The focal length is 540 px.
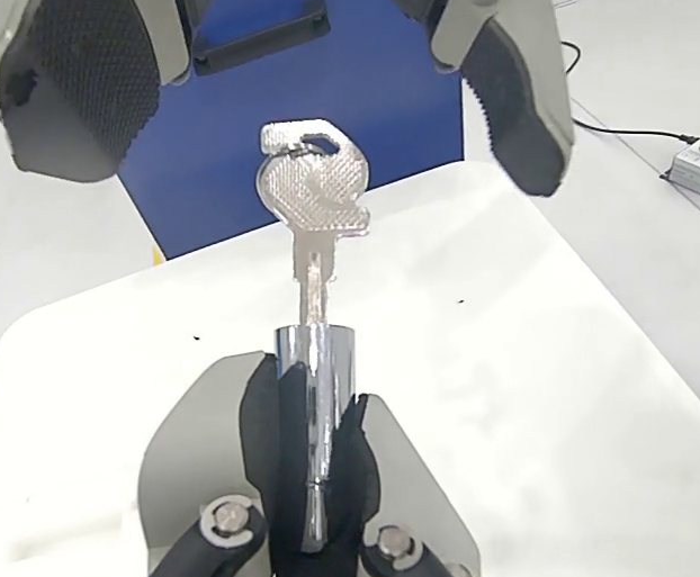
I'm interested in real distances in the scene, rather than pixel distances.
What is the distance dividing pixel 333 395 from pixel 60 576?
0.351 metres

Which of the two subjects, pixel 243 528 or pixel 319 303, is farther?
pixel 319 303

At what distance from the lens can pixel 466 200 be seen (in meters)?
0.596

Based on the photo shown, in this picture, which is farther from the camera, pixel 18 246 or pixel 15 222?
pixel 15 222

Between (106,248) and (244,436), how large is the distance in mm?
1877

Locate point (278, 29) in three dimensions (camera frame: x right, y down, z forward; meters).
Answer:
(-0.070, -0.248, 0.574)

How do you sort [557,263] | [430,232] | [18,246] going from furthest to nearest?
[18,246]
[430,232]
[557,263]

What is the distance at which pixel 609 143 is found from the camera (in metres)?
1.668

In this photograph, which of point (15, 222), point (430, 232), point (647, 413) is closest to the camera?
point (647, 413)

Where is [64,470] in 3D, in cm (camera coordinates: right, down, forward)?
(-23.4, 14.5, 40.6)

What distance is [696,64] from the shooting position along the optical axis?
1.878 meters

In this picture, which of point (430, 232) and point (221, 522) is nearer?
point (221, 522)

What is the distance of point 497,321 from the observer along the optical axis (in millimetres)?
471

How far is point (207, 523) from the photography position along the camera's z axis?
79 mm

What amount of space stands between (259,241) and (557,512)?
16.53 inches

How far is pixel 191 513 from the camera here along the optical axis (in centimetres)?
8.5

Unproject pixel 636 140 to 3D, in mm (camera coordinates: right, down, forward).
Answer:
(805, -412, 1652)

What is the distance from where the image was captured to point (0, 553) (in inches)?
14.07

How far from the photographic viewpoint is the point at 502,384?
0.423 metres

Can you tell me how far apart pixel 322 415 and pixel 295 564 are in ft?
0.102

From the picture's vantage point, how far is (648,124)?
1.696 metres

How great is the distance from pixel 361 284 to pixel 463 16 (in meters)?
0.397

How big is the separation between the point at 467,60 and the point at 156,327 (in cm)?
47.1
